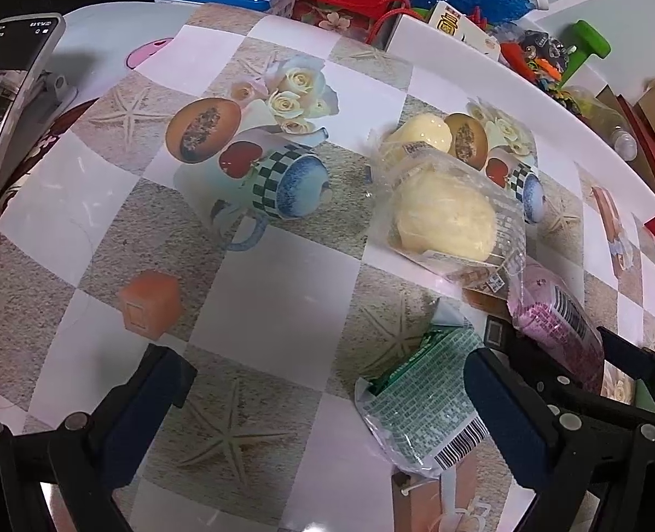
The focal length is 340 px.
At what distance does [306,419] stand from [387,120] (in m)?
0.180

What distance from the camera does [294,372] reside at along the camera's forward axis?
139 mm

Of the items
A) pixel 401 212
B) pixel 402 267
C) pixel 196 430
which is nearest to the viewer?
pixel 196 430

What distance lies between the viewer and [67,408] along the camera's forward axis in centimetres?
10.5

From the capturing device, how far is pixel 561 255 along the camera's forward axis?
0.688 feet

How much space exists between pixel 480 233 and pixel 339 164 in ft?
0.286

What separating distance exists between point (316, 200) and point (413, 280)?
0.066m

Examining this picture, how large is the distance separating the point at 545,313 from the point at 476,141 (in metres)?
0.136

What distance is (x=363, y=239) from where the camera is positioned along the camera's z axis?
17.1cm

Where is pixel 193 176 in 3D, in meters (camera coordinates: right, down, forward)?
(-0.069, -0.046, 0.160)

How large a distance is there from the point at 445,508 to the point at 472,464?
0.027m

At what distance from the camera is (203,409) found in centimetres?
12.4

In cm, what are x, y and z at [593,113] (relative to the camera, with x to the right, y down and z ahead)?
(41.0, -22.7, 35.3)

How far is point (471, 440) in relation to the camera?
11.9 centimetres

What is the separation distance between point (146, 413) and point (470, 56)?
32.5cm

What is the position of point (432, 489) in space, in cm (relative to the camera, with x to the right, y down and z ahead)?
(5.2, 10.9, 13.2)

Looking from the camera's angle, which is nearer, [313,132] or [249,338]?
[249,338]

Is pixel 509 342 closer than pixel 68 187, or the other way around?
pixel 68 187

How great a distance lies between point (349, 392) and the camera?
0.465 ft

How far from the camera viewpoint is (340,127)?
193 mm

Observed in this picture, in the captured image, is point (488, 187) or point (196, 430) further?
point (488, 187)

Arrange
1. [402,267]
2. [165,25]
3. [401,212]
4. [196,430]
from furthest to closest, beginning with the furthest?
[165,25] > [402,267] > [401,212] > [196,430]

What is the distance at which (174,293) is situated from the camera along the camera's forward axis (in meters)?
0.138
